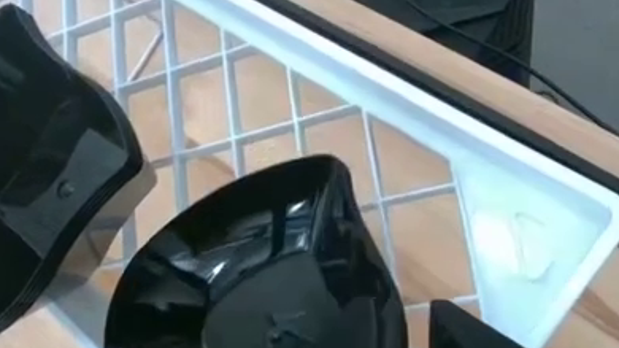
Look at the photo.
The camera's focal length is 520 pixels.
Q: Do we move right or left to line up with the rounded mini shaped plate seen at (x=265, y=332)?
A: left
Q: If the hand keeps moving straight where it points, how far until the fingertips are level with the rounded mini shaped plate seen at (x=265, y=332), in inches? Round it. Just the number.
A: 1
